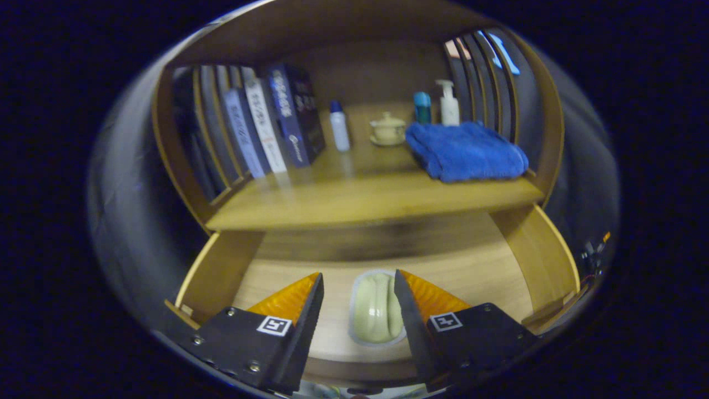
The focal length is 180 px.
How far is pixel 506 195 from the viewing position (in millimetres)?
173

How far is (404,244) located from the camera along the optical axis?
12.00 inches

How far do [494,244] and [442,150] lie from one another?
0.235 metres

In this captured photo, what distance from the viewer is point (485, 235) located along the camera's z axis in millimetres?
282

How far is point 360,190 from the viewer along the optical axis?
23.3cm

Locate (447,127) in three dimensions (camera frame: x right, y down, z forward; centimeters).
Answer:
(17.6, -16.0, 28.9)

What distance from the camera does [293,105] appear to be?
0.892 ft

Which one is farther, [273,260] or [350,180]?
[273,260]

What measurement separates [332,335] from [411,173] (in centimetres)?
29.6

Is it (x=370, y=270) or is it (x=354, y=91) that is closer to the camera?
(x=370, y=270)

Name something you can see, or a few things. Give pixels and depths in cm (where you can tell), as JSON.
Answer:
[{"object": "pump bottle", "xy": [449, 103], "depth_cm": 31.1}, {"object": "open drawer", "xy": [548, 260]}, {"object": "desk", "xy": [354, 199], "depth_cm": 21.6}, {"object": "back stand books", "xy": [271, 123], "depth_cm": 29.2}, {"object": "folded blue towel", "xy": [468, 150], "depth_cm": 19.5}, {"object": "small bottle", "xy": [339, 126], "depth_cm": 35.1}]

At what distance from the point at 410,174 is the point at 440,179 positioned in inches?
1.77

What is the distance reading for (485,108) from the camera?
0.808 ft

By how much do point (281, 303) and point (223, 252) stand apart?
219mm

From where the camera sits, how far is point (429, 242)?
0.300m

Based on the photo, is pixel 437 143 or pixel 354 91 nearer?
pixel 437 143

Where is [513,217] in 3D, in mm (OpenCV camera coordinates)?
(290, 33, 235)

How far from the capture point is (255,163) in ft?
1.074
